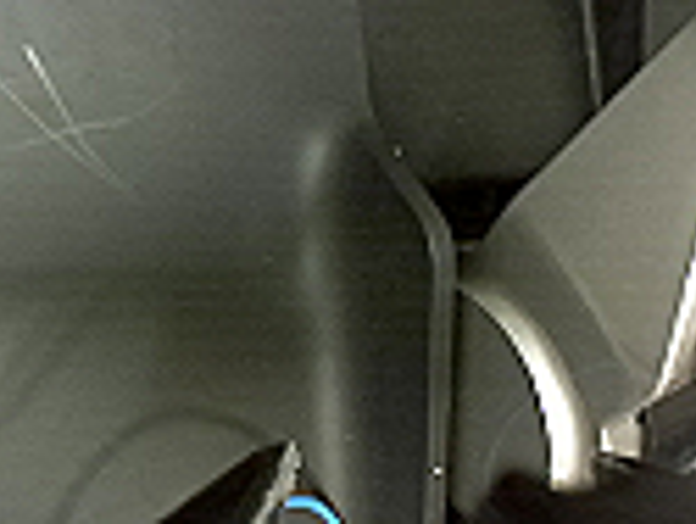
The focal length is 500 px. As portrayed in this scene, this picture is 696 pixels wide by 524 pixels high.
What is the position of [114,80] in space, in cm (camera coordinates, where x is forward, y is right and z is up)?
(16.4, -7.6, 5.9)

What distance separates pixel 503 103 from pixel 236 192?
17.2 centimetres

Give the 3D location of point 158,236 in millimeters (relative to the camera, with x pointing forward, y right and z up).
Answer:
(177, -67, 9)

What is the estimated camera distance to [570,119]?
30.9 centimetres

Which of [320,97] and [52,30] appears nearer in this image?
[52,30]

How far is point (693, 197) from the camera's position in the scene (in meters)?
0.138

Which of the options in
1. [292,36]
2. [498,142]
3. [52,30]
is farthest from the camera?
[498,142]

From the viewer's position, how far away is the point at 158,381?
18.3cm

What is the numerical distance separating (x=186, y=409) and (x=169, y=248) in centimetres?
6.2

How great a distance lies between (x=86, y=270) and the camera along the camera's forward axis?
0.166 m

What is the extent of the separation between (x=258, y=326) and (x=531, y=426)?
107 mm

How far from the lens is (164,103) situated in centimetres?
17.2

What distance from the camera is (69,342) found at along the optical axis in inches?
6.55

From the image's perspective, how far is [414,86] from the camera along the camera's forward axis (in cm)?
25.1

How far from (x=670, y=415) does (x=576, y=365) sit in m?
0.049

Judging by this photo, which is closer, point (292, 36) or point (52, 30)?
point (52, 30)

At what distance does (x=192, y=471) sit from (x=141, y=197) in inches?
4.19

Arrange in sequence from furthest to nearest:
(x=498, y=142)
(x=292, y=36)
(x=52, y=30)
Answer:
(x=498, y=142), (x=292, y=36), (x=52, y=30)

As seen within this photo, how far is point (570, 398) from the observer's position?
0.163 meters

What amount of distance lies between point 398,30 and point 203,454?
0.693 feet

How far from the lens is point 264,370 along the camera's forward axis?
202 mm

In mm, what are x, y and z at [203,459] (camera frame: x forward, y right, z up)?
(195, -57, -78)

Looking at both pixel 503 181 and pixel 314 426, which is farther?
pixel 503 181
